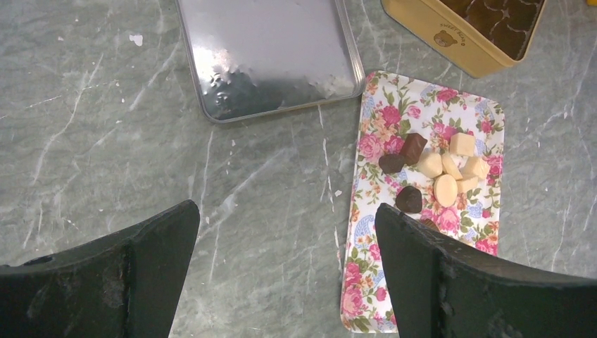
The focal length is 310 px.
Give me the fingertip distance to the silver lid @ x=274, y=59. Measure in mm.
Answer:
230
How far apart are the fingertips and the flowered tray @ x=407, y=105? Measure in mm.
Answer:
285
